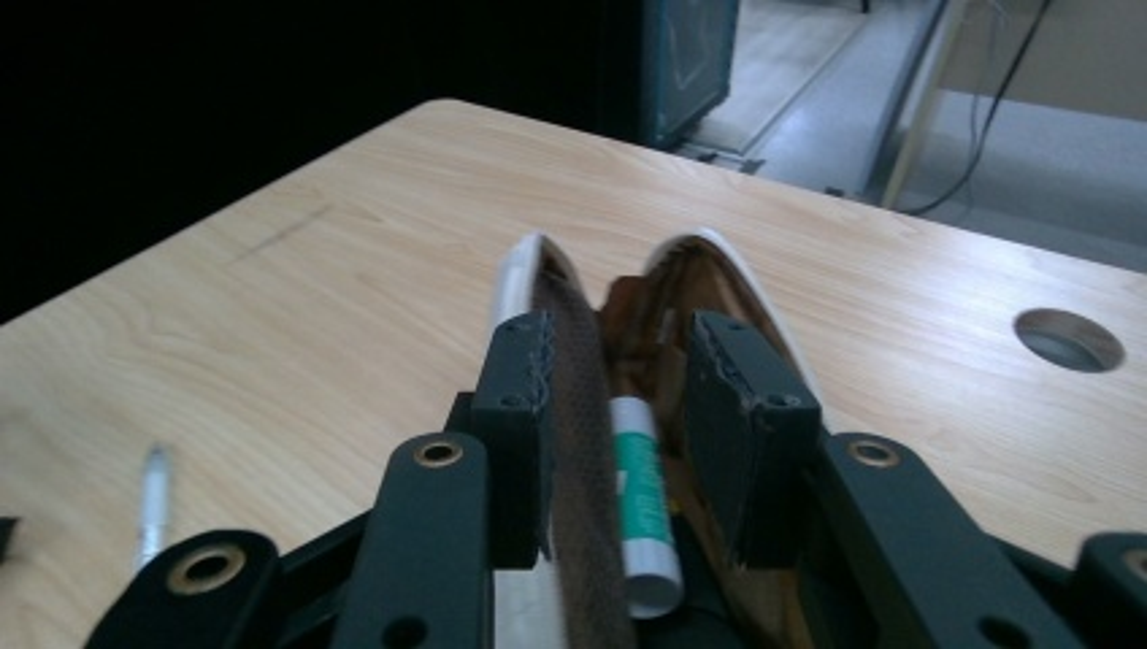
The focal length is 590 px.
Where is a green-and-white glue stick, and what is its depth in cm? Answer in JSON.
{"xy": [637, 498], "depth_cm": 21.1}
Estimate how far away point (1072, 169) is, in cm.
161.4
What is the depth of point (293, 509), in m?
0.27
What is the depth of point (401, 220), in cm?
43.7
